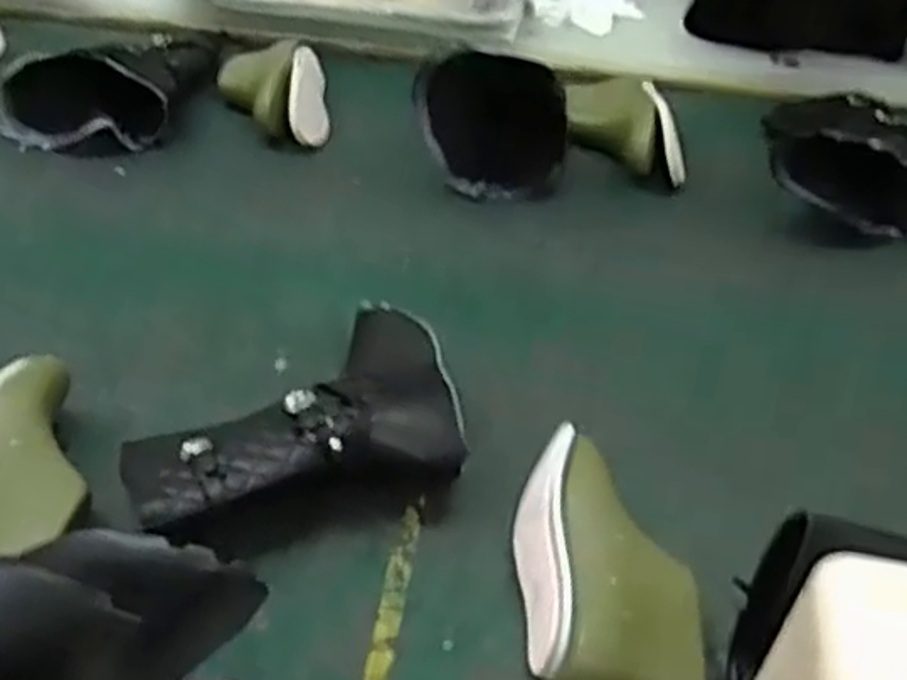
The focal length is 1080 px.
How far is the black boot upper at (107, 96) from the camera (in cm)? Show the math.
Endpoints: (1, 104), (214, 72)
True size ≈ 21.7 cm
Size in pixels = √((214 − 1)² + (104 − 72)²) = 215 px
Distance from the camera = focal length × true size / size in pixels = 1080 × 21.7 / 215 = 109.0 cm
